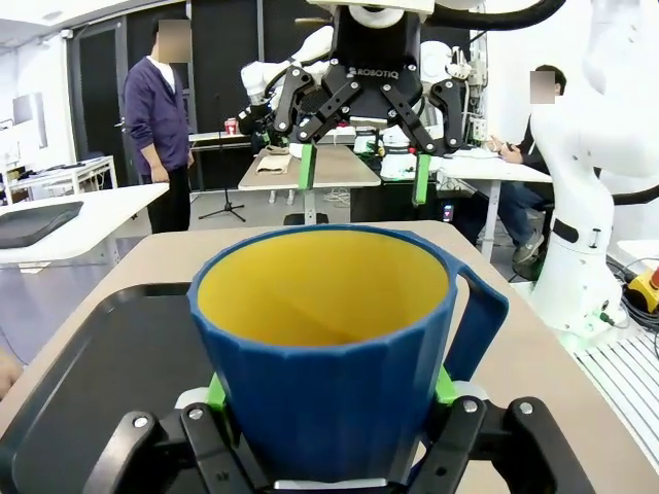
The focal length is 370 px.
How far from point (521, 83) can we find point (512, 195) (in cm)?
238.2

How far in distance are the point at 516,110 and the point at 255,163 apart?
131.97 inches

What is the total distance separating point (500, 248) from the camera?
271.5cm

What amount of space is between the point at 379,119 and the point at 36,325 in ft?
8.111

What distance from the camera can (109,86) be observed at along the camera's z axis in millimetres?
4036

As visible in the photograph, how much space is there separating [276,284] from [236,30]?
478.2cm

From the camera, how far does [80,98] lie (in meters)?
4.019

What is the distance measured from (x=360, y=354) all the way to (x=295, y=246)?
70 millimetres

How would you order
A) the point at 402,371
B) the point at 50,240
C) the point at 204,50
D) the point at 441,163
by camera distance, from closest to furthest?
the point at 402,371 < the point at 50,240 < the point at 441,163 < the point at 204,50

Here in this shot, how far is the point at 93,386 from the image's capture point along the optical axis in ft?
0.975

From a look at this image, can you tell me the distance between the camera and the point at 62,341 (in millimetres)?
365

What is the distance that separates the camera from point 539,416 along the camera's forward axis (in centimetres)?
8.6

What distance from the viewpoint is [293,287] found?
0.141m

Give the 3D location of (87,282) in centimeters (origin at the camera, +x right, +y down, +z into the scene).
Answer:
(-176.7, 21.1, 233.8)

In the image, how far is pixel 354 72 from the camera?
0.918 feet

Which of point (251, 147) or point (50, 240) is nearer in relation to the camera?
point (50, 240)

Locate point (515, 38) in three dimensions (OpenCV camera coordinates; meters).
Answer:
(2.178, -2.503, 3.441)

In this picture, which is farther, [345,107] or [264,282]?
[345,107]

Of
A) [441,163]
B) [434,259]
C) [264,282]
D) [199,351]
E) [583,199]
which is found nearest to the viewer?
[434,259]

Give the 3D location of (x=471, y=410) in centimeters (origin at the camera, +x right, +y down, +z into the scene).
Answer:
(4.0, 4.4, 9.3)

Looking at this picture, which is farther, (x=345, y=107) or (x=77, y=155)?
(x=77, y=155)

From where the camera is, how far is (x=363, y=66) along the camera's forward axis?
276mm

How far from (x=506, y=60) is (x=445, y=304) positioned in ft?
15.902
